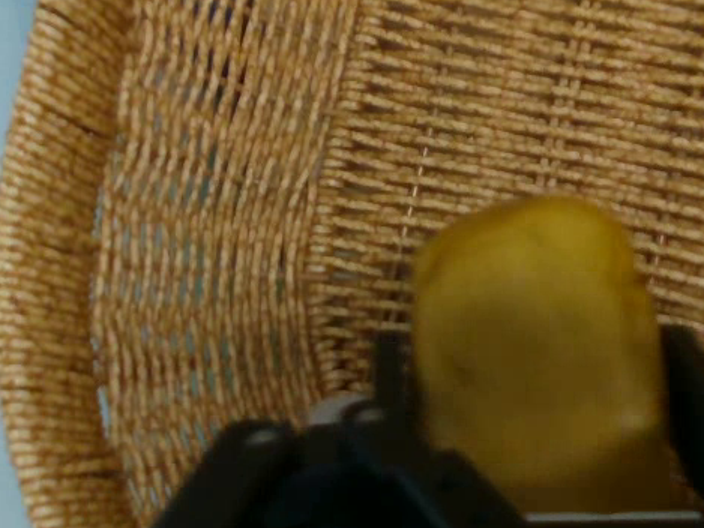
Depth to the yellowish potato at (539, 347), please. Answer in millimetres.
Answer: roughly 169 millimetres
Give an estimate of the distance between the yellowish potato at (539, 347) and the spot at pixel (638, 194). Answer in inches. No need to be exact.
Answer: roughly 3 inches
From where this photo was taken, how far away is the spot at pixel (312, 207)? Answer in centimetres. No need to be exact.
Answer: roughly 24 centimetres
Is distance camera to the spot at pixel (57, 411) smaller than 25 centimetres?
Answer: yes
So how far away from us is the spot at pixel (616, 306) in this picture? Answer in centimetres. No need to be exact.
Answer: roughly 17 centimetres
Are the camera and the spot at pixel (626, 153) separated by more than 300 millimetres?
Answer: no
